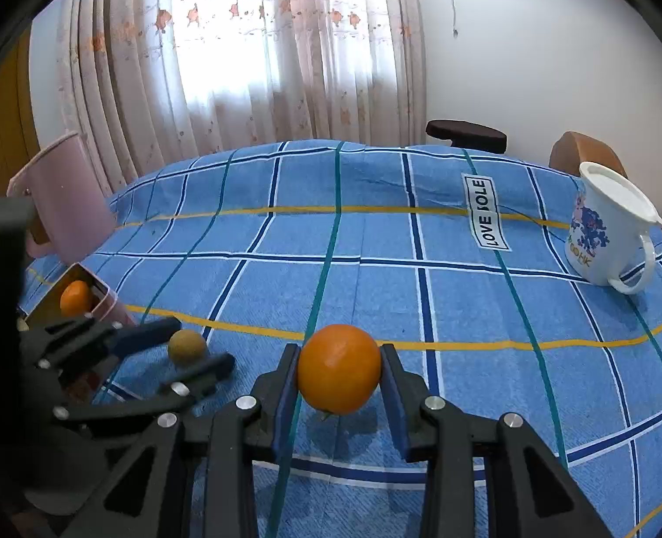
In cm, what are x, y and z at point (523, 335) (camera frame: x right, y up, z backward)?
(12.9, -4.3, -14.2)

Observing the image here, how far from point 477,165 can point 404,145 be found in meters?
1.92

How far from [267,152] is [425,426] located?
1.114 ft

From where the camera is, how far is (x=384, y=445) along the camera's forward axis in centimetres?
10.8

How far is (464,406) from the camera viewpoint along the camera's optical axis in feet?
0.38

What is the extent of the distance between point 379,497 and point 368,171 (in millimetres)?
280

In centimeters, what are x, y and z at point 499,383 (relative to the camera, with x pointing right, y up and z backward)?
(9.5, -6.4, -12.0)

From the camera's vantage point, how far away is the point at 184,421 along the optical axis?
0.07 meters

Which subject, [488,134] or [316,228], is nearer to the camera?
[316,228]

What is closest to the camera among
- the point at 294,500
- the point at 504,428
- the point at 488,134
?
the point at 504,428

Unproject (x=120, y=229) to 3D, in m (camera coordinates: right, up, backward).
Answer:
(-0.365, 0.073, -0.356)

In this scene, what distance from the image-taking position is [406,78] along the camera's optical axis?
5.313 feet

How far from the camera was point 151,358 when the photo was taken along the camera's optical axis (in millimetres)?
160

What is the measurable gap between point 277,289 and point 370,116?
179.2cm

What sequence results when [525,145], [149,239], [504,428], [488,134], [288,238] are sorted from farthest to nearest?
[525,145], [488,134], [149,239], [288,238], [504,428]

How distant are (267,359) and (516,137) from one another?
7.861 feet

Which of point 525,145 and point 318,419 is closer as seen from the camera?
point 318,419

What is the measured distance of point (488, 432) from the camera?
2.33 inches

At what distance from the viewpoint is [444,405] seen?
6.9 centimetres

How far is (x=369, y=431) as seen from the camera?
0.12 metres

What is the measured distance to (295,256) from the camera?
23.3 centimetres

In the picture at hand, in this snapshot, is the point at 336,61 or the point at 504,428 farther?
the point at 336,61

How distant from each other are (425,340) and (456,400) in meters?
0.04
